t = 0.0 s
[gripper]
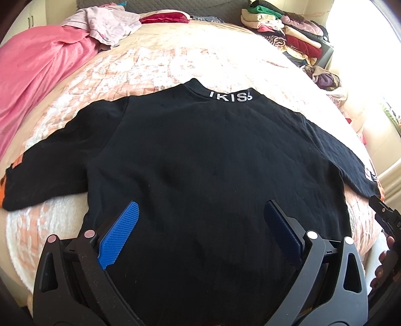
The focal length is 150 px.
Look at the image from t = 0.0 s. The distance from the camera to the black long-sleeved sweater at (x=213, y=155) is 0.201 m.
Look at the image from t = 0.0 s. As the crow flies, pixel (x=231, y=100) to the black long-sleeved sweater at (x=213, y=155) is 0.135 m.
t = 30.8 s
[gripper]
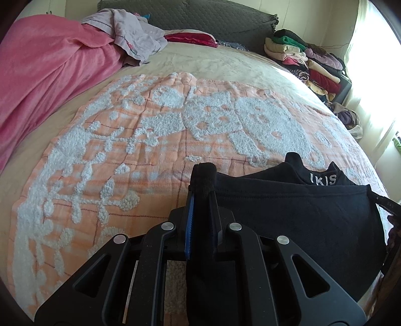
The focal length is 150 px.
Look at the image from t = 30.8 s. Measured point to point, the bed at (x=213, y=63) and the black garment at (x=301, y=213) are 0.679 m apart.
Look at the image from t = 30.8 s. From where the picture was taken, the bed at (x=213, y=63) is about 0.595 m away.
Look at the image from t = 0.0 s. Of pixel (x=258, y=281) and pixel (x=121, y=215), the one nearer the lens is pixel (x=121, y=215).
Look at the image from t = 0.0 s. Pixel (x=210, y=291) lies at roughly 0.113 m from the camera.
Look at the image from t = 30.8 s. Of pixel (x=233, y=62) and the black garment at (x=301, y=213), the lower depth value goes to the black garment at (x=301, y=213).
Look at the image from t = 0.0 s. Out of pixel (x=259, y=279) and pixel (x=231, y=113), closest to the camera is pixel (x=259, y=279).
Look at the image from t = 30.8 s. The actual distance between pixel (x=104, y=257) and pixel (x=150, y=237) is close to 0.026 m.
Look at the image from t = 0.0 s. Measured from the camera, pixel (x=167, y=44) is 0.496 m away.
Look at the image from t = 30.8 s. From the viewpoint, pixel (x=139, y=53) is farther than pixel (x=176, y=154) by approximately 0.245 m.
